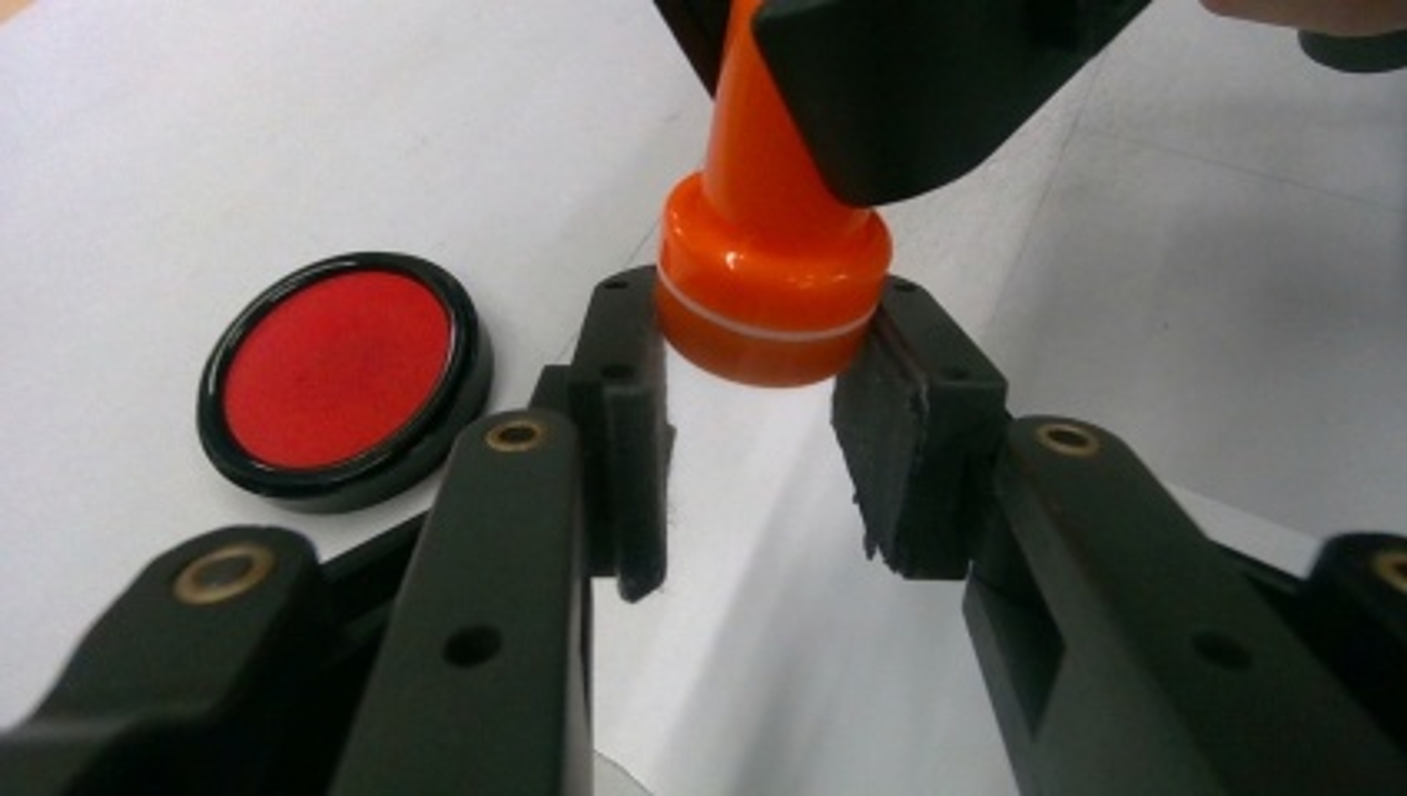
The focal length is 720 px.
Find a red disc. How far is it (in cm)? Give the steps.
Position in the image: (340, 359)
Opposite edges: (242, 446), (428, 291)
Apparent size = sqrt((428 - 242)^2 + (446 - 291)^2) = 242 px
Actual size: about 5.5 cm
Depth = focal length * actual size / apparent size = 720 * 5.5 / 242 = 16.4 cm
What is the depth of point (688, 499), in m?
0.158
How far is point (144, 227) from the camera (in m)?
0.218
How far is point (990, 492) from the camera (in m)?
0.082
